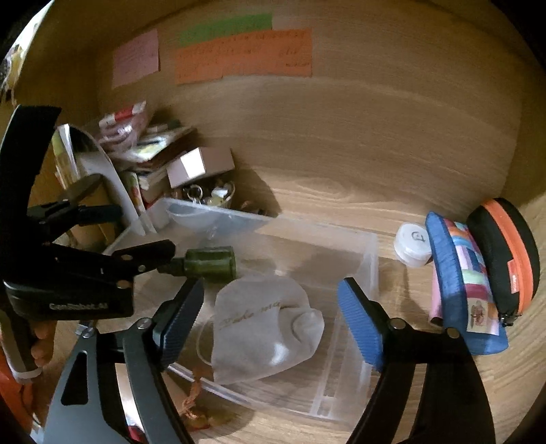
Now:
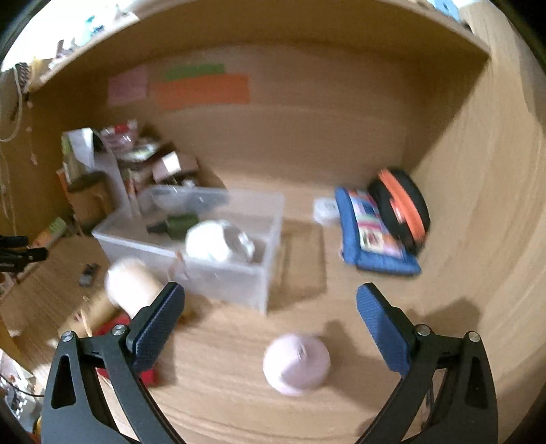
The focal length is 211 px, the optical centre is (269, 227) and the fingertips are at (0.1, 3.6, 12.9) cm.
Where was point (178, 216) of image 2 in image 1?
[204, 249]
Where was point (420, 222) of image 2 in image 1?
[531, 290]
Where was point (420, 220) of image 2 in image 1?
[532, 287]
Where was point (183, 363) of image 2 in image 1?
out of view
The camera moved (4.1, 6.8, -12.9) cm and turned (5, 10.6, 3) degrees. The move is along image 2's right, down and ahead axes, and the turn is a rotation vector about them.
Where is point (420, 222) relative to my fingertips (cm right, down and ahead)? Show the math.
Same point in image 1: (531, 290)
Lens distortion: too large to triangulate
Depth ≈ 23.8 cm
Right of the camera ≈ 21.0 cm
Down from the camera ≈ -0.7 cm
From the fingertips = (right, down, depth) - fingertips = (21.0, -0.7, 23.8) - (0.1, 3.6, 12.9) = (20.9, -4.3, 10.9) cm
Between the fingers? no
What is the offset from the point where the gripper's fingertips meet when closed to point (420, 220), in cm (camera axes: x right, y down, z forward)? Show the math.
Same point in image 1: (532, 287)
Lens distortion: too large to triangulate
Depth ≈ 23.7 cm
Right of the camera ≈ 21.0 cm
Down from the camera ≈ -1.0 cm
From the fingertips = (right, down, depth) - fingertips = (21.0, -1.0, 23.7) - (0.1, 3.6, 12.9) = (20.9, -4.6, 10.8) cm
Between the fingers? no
